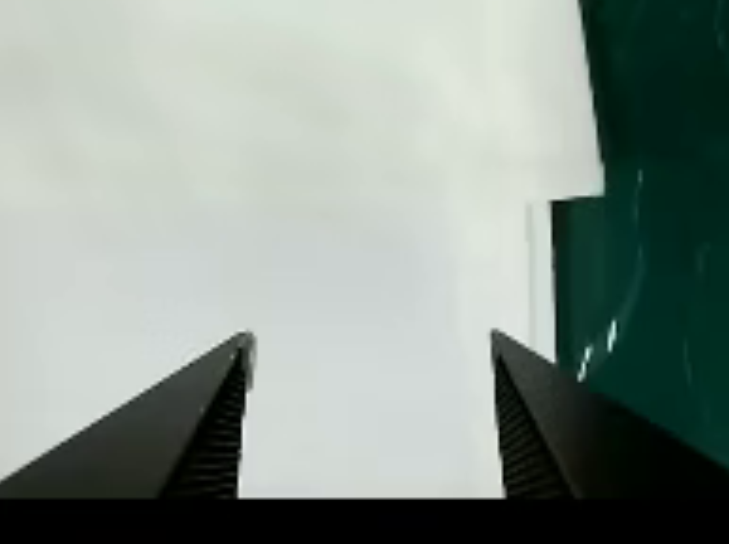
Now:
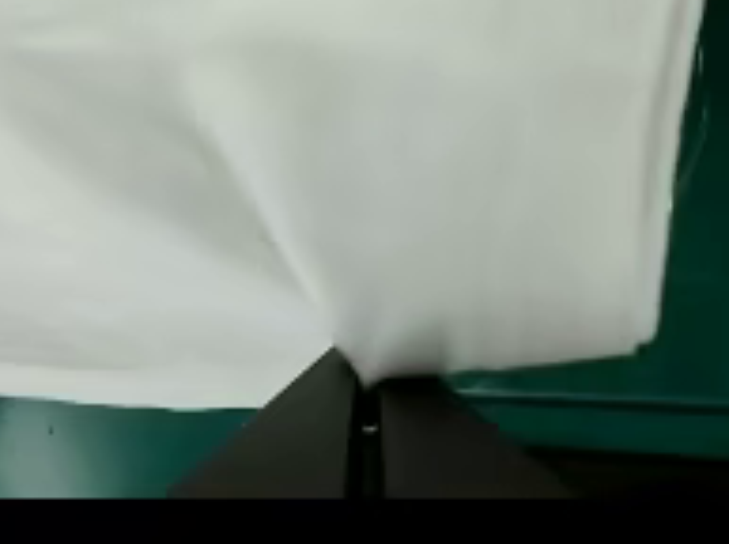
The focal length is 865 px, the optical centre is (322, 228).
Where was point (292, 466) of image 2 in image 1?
on the gripper
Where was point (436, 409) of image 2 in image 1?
on the gripper
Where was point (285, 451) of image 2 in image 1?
on the gripper
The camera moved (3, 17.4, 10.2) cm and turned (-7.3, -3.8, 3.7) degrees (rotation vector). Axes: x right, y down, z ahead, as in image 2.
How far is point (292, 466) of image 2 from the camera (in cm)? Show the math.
In image 1: it moves with the camera, so can't triangulate
Depth by eye: about 11.2 cm
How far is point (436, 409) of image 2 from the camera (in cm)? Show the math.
In image 1: it moves with the camera, so can't triangulate
Depth by eye: about 13.5 cm
